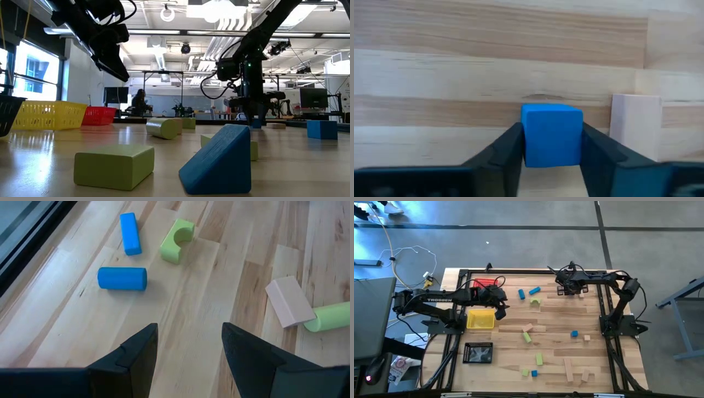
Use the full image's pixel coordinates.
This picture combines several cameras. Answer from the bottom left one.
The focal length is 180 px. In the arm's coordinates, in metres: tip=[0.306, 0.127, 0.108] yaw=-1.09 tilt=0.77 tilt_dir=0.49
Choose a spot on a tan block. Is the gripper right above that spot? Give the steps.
Tan block: pixel (289, 301)
Where the gripper would land: (186, 357)
Gap right in the image ≈ 0.130 m
Gap up in the image ≈ 0.061 m
Image right, in the arm's axes = (cos(yaw), sin(yaw)) = (cos(-1.09), sin(-1.09)) = (0.462, -0.887)
Image up, in the arm's axes = (-sin(yaw), cos(yaw)) = (0.887, 0.462)
Move = gap right · image right + gap up · image up = 0.130 · (0.462, -0.887) + 0.061 · (0.887, 0.462) = (0.114, -0.087) m
Target = tip + move = (0.306, 0.127) + (0.114, -0.087) = (0.420, 0.040) m
Length of the move = √(0.114² + (-0.087)²) = 0.143 m
Lined up (within 0.02 m)? 0.143 ≥ 0.02, so no
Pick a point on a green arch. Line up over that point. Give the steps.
Green arch: pixel (178, 241)
Where the gripper would land: (186, 357)
Gap right in the image ≈ -0.009 m
Gap up in the image ≈ 0.168 m
Image right, in the arm's axes = (cos(yaw), sin(yaw)) = (cos(-1.09), sin(-1.09)) = (0.462, -0.887)
Image up, in the arm's axes = (-sin(yaw), cos(yaw)) = (0.887, 0.462)
Move = gap right · image right + gap up · image up = -0.009 · (0.462, -0.887) + 0.168 · (0.887, 0.462) = (0.145, 0.086) m
Target = tip + move = (0.306, 0.127) + (0.145, 0.086) = (0.451, 0.213) m
Length of the move = √(0.145² + 0.086²) = 0.169 m
Lined up already (within 0.02 m)? 0.169 ≥ 0.02, so no
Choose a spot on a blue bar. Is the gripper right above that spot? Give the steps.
Blue bar: pixel (130, 234)
Where the gripper would land: (186, 357)
Gap right in the image ≈ -0.084 m
Gap up in the image ≈ 0.183 m
Image right, in the arm's axes = (cos(yaw), sin(yaw)) = (cos(-1.09), sin(-1.09)) = (0.462, -0.887)
Image up, in the arm's axes = (-sin(yaw), cos(yaw)) = (0.887, 0.462)
Move = gap right · image right + gap up · image up = -0.084 · (0.462, -0.887) + 0.183 · (0.887, 0.462) = (0.124, 0.159) m
Target = tip + move = (0.306, 0.127) + (0.124, 0.159) = (0.430, 0.286) m
Length of the move = √(0.124² + 0.159²) = 0.202 m
Lined up (within 0.02 m)? 0.202 ≥ 0.02, so no
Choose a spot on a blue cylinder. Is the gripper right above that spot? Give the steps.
Blue cylinder: pixel (122, 278)
Where the gripper would land: (186, 357)
Gap right in the image ≈ -0.082 m
Gap up in the image ≈ 0.097 m
Image right, in the arm's axes = (cos(yaw), sin(yaw)) = (cos(-1.09), sin(-1.09)) = (0.462, -0.887)
Image up, in the arm's axes = (-sin(yaw), cos(yaw)) = (0.887, 0.462)
Move = gap right · image right + gap up · image up = -0.082 · (0.462, -0.887) + 0.097 · (0.887, 0.462) = (0.048, 0.118) m
Target = tip + move = (0.306, 0.127) + (0.048, 0.118) = (0.354, 0.245) m
Length of the move = √(0.048² + 0.118²) = 0.127 m
Lined up (within 0.02 m)? 0.127 ≥ 0.02, so no
